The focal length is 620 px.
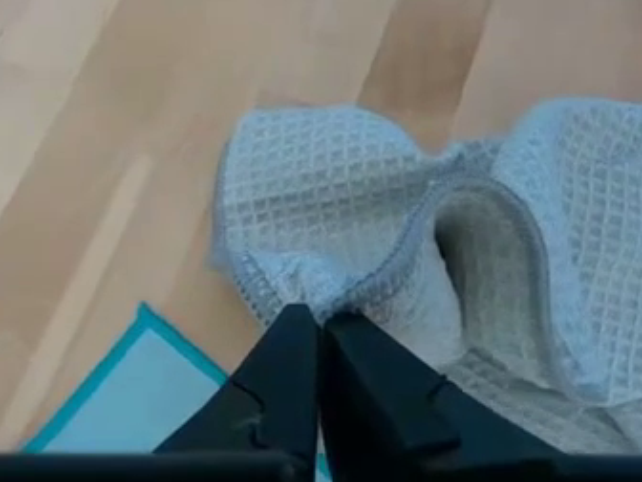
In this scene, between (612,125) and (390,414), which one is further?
(612,125)

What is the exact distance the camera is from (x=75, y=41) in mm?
310

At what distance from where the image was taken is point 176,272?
0.910 ft

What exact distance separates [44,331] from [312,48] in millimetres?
190

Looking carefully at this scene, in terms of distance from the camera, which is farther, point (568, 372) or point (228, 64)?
point (228, 64)

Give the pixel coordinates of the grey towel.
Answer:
(295, 285)

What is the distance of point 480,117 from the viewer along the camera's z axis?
0.310 meters

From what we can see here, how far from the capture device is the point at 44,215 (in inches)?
11.07

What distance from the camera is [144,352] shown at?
0.265m

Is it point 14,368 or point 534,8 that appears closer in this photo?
point 14,368

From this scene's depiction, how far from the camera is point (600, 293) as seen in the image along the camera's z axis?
260 mm

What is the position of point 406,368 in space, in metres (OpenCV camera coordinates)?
(0.010, 0.016, 0.079)

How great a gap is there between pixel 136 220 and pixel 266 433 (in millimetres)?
238

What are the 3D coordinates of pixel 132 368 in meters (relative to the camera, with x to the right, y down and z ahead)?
(-0.082, 0.055, 0.263)

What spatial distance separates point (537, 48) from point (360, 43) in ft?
0.294

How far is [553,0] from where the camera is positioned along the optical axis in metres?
0.332

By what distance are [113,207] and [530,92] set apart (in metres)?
0.211

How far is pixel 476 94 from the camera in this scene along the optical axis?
31.3 cm
